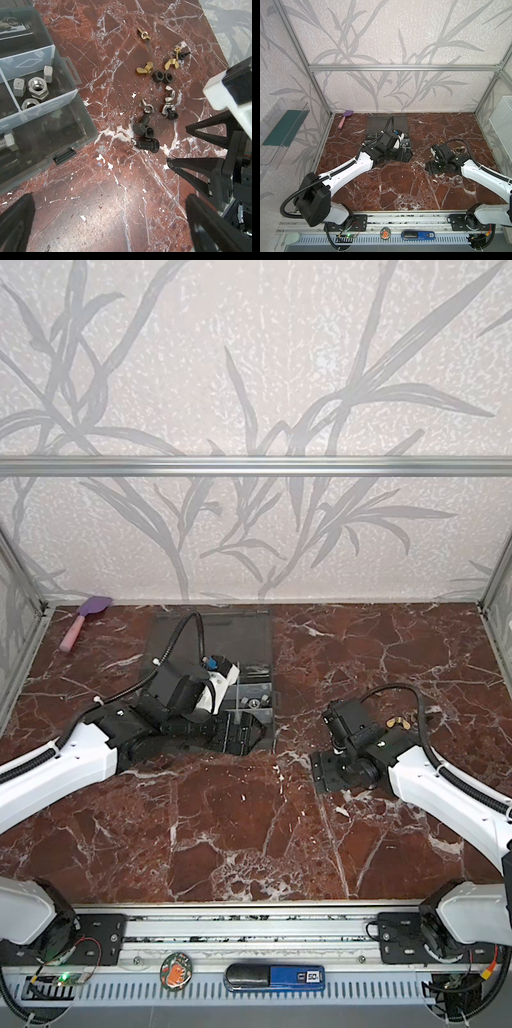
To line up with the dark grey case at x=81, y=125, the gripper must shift left.
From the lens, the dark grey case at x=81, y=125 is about twenty-six centimetres away.
